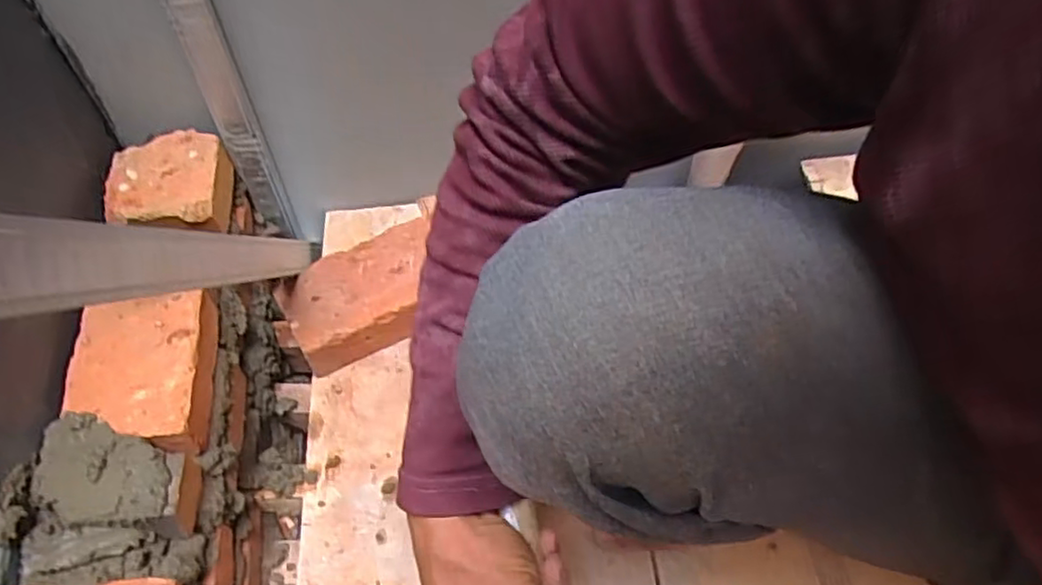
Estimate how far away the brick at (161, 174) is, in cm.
61.3
